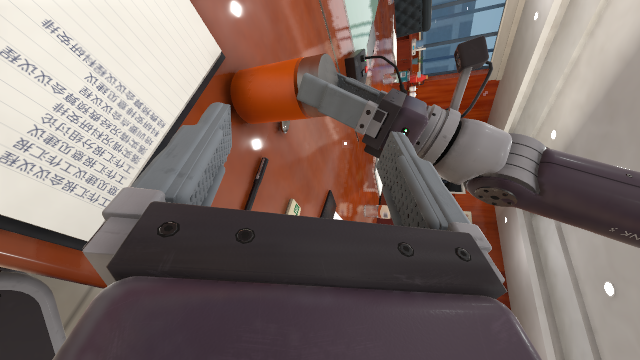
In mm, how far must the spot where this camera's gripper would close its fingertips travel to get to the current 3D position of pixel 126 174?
162

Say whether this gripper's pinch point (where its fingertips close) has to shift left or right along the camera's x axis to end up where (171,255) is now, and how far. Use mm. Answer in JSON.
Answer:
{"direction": "left", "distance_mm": 27}

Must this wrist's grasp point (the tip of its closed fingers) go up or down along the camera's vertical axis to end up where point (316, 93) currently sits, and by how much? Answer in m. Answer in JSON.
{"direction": "up", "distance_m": 0.065}

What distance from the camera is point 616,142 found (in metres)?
2.696

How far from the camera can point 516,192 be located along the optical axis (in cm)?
23.4

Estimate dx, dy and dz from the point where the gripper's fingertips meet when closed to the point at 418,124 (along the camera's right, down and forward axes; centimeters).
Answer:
(9.9, -2.7, 7.8)

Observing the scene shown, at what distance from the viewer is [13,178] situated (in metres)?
0.142

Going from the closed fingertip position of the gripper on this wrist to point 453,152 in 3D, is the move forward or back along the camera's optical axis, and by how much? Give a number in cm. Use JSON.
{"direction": "forward", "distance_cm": 9.3}

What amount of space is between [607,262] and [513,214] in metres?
1.818

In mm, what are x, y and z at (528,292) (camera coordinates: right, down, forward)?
(3337, 1801, 3880)

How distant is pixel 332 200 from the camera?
0.669 metres

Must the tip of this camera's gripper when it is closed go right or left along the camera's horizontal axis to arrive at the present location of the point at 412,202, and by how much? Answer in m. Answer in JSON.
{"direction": "right", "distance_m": 0.050}

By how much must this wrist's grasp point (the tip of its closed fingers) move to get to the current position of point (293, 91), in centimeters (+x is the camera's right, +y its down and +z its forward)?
(-2.4, -7.3, 12.1)

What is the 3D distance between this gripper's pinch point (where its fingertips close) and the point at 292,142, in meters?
0.328

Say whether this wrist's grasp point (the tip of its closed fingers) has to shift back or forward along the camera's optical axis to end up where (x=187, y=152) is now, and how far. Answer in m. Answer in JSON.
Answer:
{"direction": "back", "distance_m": 0.056}

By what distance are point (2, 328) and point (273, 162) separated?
0.628 m

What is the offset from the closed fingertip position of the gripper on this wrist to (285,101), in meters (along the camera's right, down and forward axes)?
(-0.034, -0.065, 0.131)

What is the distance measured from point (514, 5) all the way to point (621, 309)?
4782 mm

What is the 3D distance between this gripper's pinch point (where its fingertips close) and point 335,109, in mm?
112

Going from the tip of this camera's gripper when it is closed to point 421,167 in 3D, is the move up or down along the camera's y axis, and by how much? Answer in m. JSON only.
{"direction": "down", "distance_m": 0.020}
